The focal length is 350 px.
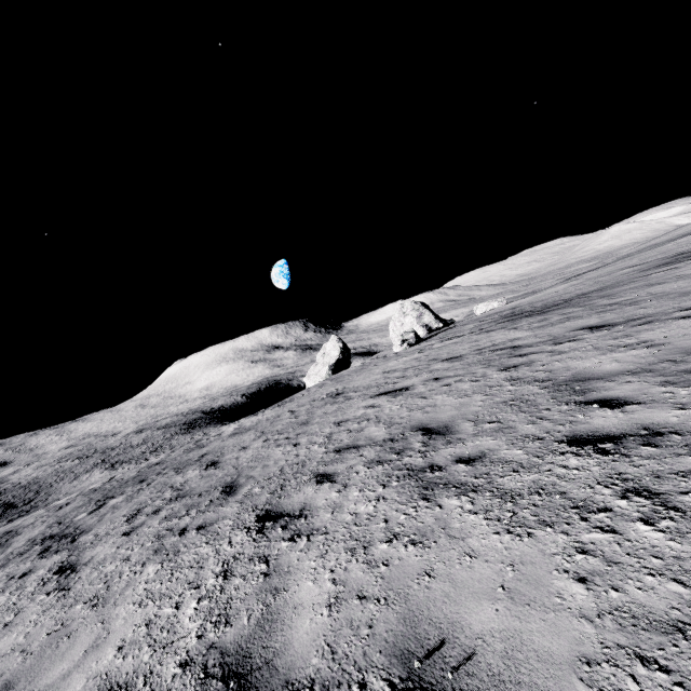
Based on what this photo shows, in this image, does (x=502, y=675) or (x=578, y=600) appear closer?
(x=502, y=675)

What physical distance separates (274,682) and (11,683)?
10.3 ft

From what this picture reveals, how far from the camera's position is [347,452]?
6.34 m

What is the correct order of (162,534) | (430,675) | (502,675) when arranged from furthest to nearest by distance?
(162,534) → (430,675) → (502,675)

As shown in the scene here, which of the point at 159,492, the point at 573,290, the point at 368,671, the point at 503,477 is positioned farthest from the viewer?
the point at 573,290

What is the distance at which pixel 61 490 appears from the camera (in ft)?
236

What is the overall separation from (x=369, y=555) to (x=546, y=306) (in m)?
16.9

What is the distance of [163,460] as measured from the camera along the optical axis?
1566cm

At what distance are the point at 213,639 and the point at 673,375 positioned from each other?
20.2 feet

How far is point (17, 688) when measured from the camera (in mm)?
3312

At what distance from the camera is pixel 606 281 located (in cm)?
1789

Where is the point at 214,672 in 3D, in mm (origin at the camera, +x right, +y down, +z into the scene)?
(-1014, 2524, 2670)

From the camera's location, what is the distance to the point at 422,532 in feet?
10.9

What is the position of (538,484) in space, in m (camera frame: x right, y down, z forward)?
(1.90, 1.37, 3.40)

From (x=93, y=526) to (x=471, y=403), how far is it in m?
8.91

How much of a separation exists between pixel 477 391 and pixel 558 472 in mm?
3520

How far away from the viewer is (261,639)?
280cm

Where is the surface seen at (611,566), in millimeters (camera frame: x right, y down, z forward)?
(1790, 1485, 2324)

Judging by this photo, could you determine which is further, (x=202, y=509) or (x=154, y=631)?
(x=202, y=509)

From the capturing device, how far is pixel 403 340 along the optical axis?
82.1 feet

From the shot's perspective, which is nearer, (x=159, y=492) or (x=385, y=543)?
(x=385, y=543)

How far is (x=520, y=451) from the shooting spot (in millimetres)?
4062

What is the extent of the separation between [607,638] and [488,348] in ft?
33.0
